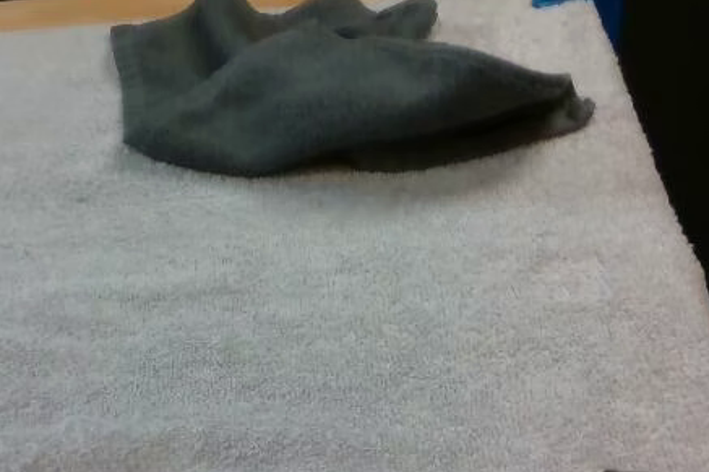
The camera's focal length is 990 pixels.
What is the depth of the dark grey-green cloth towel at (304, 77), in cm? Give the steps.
True span ≈ 26.9 cm
Endpoints: (120, 77), (570, 77)
Span in pixels = 570 - 120 = 450 px
Depth = focal length * true span / span in pixels = 990 * 26.9 / 450 = 59.2 cm
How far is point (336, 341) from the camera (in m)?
0.45
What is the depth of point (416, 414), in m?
0.41
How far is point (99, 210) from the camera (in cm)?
53.2
